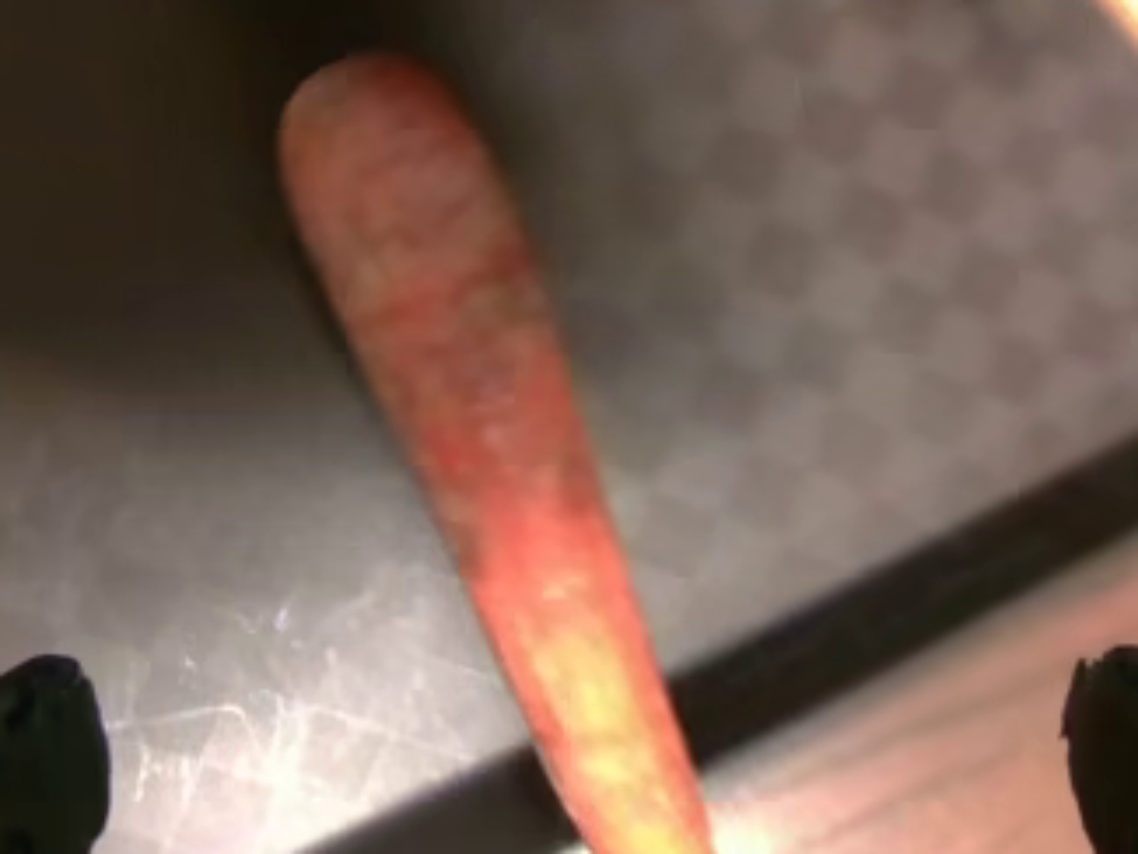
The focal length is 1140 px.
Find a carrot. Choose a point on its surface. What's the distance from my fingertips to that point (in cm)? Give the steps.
Where the fingertips would meet: at (568, 716), depth ~ 9.5 cm
Carrot: at (404, 208), depth ~ 14.6 cm
Forward = object depth - fingertip depth = 14.6 - 9.5 = 5.1 cm
Right of the fingertips ~ -2.2 cm
Down from the fingertips ~ -4.7 cm
Straight-line distance = sqrt(forward**2 + right**2 + down**2) = sqrt(5.1**2 + (-2.2)**2 + (-4.7)**2) = 7.3 cm
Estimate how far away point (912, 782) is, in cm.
20.1
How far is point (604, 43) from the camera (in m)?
0.181
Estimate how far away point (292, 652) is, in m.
0.170
